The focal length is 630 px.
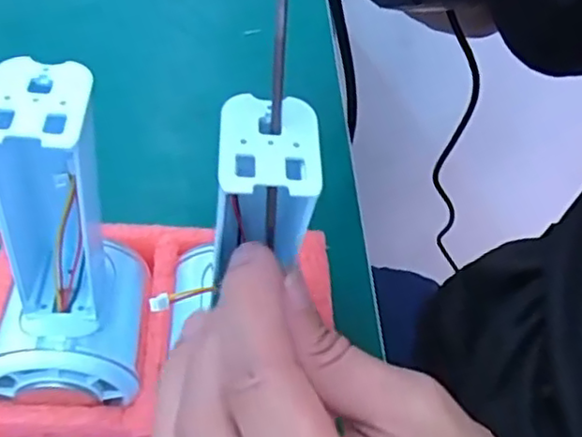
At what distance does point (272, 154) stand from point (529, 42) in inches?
7.71

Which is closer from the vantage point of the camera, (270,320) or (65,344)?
(270,320)

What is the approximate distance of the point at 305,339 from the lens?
0.553 ft

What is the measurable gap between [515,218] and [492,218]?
0.03 meters

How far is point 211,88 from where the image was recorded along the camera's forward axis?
1.358 feet

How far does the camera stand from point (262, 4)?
485mm

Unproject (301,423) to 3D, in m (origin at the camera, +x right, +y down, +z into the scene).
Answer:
(0.002, 0.043, 0.139)

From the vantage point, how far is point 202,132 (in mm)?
388

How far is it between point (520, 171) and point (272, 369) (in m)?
0.70

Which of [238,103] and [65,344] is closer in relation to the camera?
[238,103]

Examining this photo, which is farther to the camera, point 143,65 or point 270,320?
point 143,65

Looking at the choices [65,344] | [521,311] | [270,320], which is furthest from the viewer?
[521,311]

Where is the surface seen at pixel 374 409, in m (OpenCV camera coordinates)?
(0.021, 0.047, 0.163)

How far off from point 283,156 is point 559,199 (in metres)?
0.70

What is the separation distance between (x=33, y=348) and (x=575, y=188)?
2.333ft

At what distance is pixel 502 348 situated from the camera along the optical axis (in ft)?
1.21

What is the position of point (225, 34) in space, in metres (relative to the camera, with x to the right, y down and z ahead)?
(-0.049, -0.137, 0.462)

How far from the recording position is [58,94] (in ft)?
0.54

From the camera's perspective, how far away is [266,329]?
5.92 inches

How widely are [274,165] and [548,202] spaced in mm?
703

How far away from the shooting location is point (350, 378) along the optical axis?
16.6 cm

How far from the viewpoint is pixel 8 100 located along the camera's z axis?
16.1cm

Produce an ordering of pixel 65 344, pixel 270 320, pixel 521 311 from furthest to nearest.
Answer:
pixel 521 311
pixel 65 344
pixel 270 320
